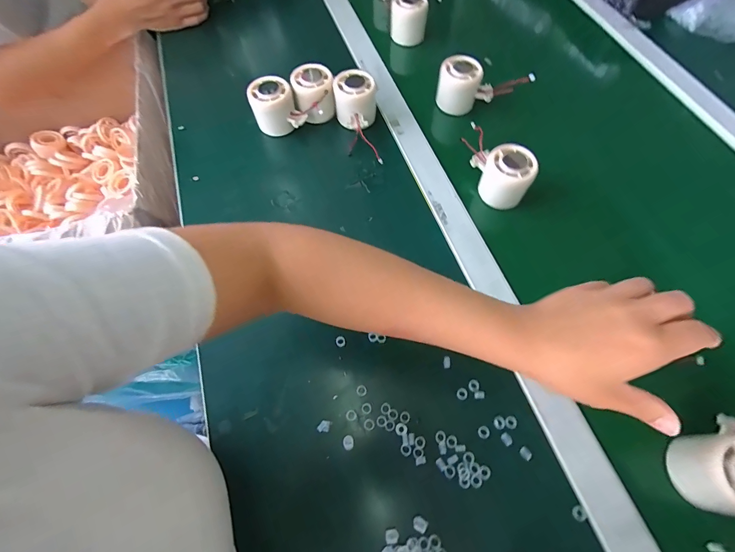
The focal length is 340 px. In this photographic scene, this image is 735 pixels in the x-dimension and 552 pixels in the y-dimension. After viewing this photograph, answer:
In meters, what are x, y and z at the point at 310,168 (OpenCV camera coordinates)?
(-0.092, -0.173, 0.557)

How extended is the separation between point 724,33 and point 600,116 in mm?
349

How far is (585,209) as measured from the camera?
0.586m

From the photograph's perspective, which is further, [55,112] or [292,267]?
[55,112]

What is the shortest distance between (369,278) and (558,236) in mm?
493

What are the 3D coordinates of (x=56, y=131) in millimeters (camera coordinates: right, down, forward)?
(-660, -306, 735)

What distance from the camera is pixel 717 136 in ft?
1.641

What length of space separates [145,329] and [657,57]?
804 mm

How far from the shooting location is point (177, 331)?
0.621 feet

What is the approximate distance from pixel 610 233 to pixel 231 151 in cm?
63.9

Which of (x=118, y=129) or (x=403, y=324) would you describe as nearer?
(x=403, y=324)

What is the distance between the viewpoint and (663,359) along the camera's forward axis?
215 millimetres

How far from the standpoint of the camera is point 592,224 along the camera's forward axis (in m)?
0.591

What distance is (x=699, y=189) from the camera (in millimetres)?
529

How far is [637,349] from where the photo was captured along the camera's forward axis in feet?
0.708

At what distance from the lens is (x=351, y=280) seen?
0.261 meters

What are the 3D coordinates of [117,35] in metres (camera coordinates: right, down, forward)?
(-0.416, -0.401, 0.577)

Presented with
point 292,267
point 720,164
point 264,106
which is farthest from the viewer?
point 720,164

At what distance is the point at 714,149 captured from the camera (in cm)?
50.7

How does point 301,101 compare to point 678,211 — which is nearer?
point 301,101

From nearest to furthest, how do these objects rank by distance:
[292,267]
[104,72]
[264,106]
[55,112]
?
[292,267] → [264,106] → [104,72] → [55,112]

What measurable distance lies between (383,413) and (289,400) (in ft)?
0.304

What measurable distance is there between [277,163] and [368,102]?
17.5cm
